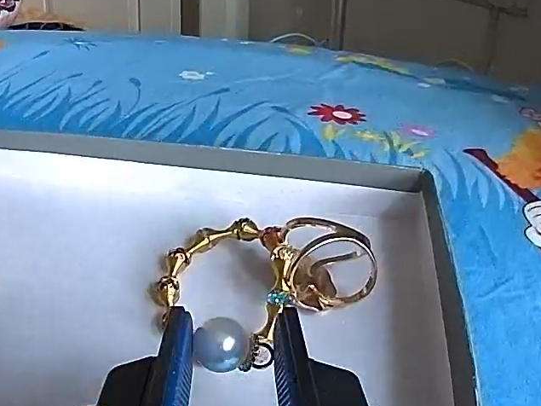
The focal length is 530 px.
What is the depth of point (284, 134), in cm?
34.6
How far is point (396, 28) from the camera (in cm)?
75.4
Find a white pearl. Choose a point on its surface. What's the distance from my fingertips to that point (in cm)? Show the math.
Where the fingertips would meet: pixel (238, 342), depth ~ 12.9 cm
White pearl: pixel (218, 343), depth ~ 12.2 cm
Ahead = object depth - fingertip depth = 12.2 - 12.9 = -0.7 cm
Right of the fingertips ~ -0.5 cm
Down from the fingertips ~ -0.2 cm
Distance = sqrt(ahead**2 + right**2 + down**2) = sqrt((-0.7)**2 + (-0.5)**2 + (-0.2)**2) = 0.9 cm
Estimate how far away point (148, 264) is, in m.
0.233
